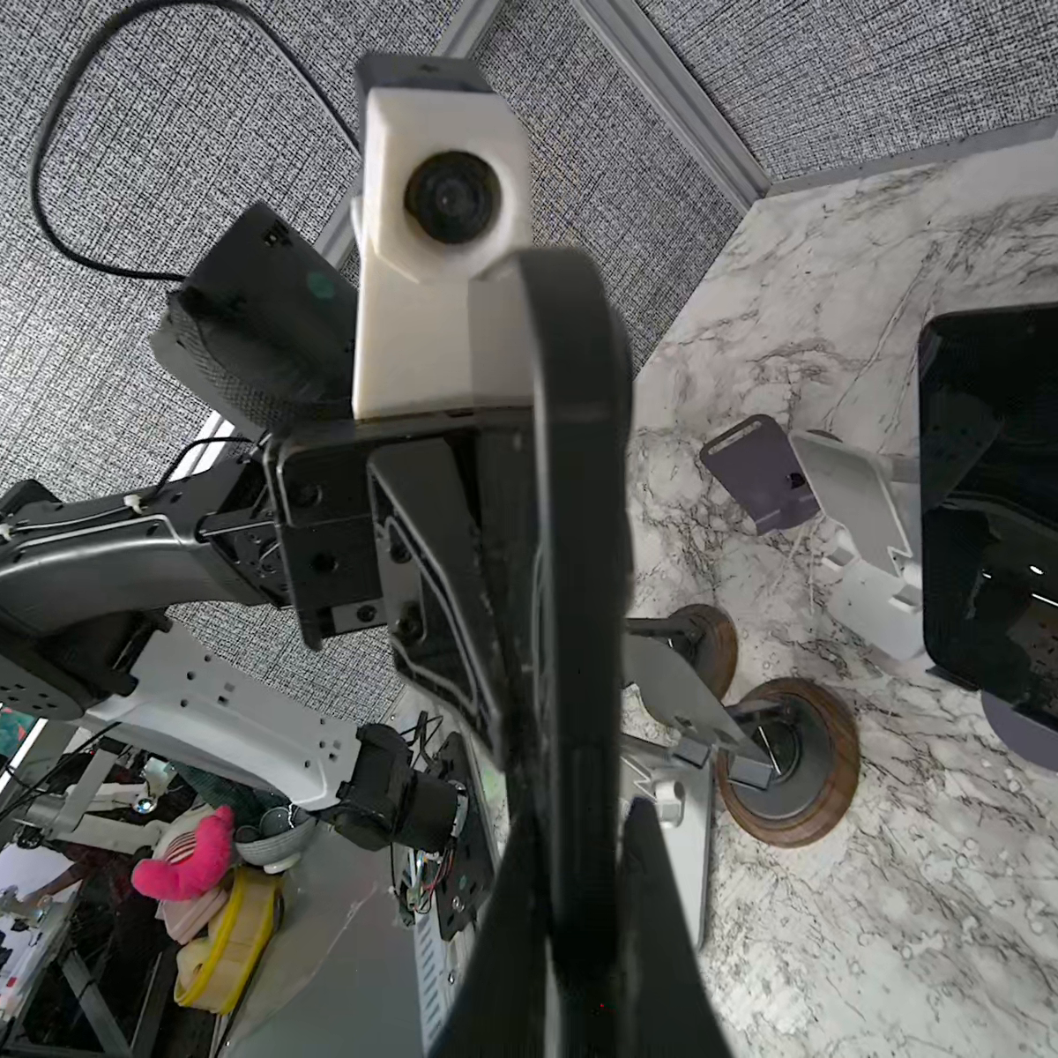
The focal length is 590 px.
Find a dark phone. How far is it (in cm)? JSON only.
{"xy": [1028, 376], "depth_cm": 20.3}
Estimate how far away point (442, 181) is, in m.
0.128
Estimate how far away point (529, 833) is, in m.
0.084
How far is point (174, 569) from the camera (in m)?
0.305
